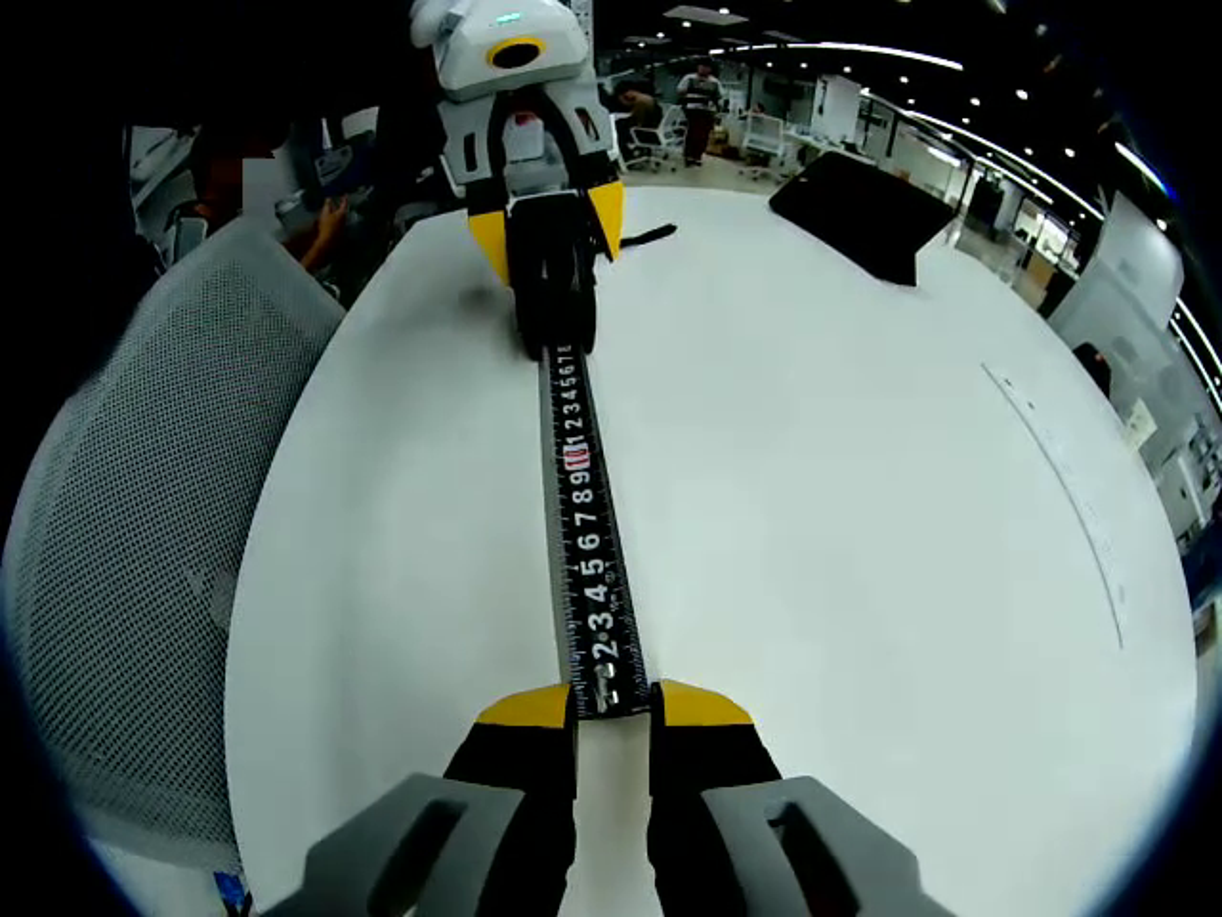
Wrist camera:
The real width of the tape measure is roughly 25 mm.
